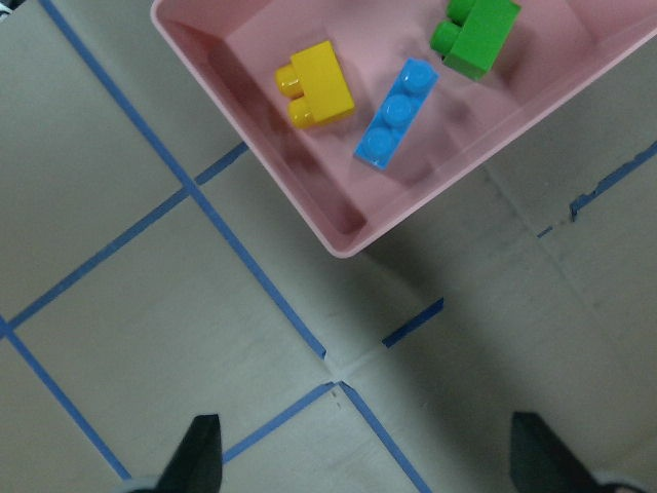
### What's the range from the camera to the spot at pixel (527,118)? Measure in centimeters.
The camera is 37.3cm from the spot at pixel (527,118).

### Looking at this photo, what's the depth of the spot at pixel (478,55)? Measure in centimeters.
Its depth is about 41.1cm.

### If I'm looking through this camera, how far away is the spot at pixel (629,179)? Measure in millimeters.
Estimated at 453mm.

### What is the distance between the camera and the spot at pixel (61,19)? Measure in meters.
Roughly 0.452m from the viewpoint.

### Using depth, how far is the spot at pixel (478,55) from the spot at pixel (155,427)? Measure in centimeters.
Approximately 46.8cm.

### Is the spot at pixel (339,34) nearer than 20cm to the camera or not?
no

